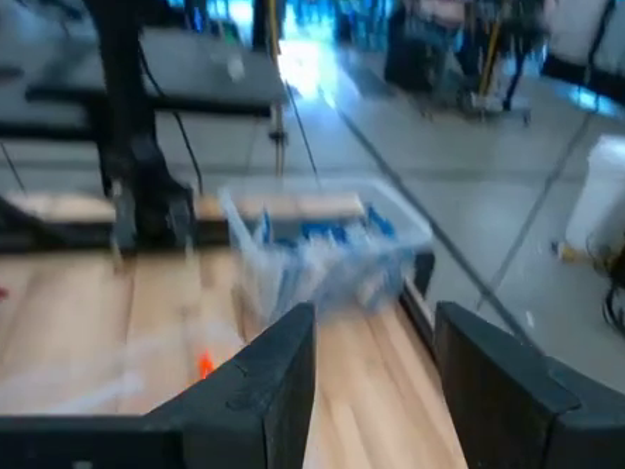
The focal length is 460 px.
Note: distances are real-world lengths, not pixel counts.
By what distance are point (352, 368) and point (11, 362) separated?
40.0 centimetres

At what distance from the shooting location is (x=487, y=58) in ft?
14.644

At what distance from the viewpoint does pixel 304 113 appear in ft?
13.256

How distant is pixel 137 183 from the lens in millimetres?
677

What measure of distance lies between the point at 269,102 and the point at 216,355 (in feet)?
2.072

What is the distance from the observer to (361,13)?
5.456 meters

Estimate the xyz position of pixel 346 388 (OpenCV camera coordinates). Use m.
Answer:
(0.043, 0.190, 0.562)

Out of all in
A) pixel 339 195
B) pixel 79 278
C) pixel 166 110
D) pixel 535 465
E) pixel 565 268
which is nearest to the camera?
pixel 535 465

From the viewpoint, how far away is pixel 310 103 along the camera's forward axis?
14.071 feet

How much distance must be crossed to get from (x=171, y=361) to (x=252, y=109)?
62.7cm

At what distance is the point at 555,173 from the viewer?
3.642 meters

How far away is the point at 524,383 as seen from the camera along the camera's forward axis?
0.214ft

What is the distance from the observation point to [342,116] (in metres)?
4.123

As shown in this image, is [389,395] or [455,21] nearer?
[389,395]

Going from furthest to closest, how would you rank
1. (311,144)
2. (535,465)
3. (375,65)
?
(375,65)
(311,144)
(535,465)

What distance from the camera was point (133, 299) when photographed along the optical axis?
2.127ft

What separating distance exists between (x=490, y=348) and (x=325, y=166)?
10.251 feet

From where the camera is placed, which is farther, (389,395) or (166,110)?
(166,110)

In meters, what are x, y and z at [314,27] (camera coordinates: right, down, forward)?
(0.034, -2.501, 5.563)

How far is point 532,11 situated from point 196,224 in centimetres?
460.5

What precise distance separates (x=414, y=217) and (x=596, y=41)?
5380 mm

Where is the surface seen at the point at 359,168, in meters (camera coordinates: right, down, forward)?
(0.336, -0.464, 3.221)

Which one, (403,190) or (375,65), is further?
(375,65)
